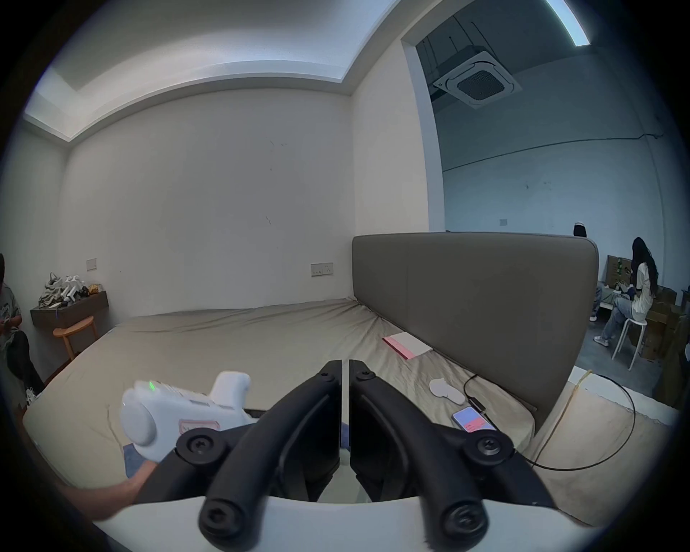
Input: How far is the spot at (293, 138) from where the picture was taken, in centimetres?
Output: 132.1
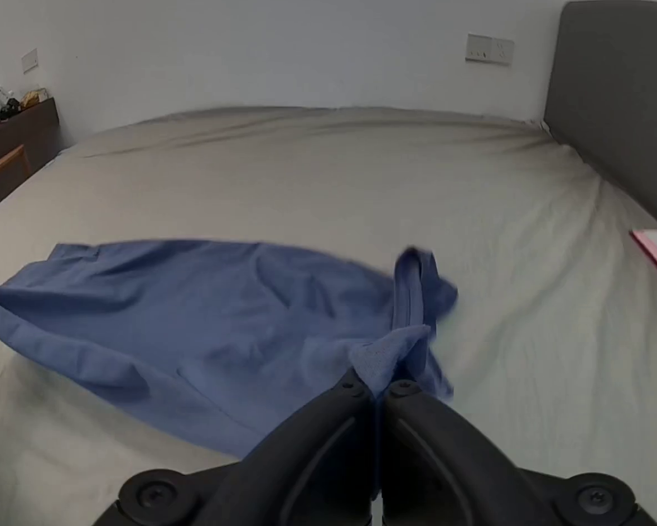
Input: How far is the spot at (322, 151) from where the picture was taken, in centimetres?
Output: 70.6
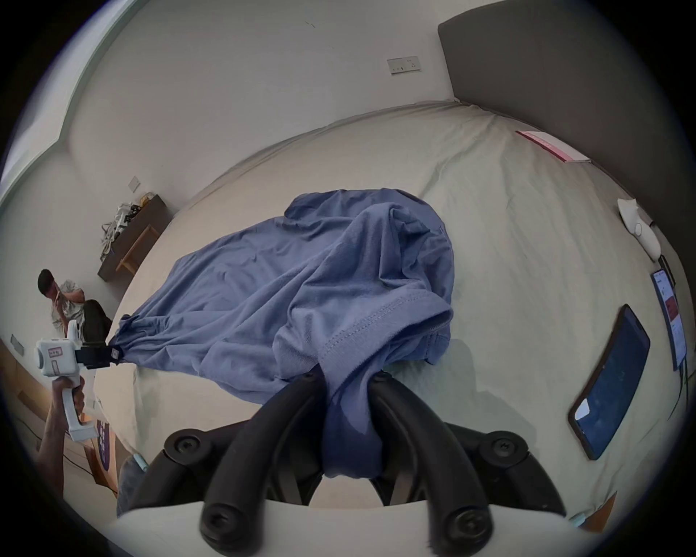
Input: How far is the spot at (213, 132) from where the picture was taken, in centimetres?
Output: 89.3
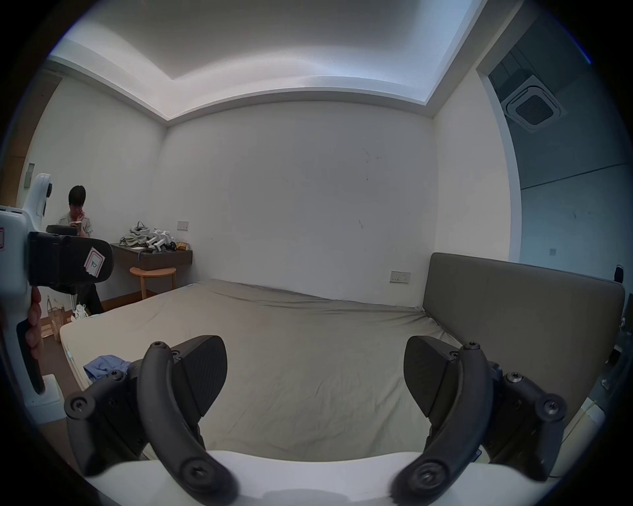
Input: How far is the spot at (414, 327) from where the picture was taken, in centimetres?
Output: 105.2
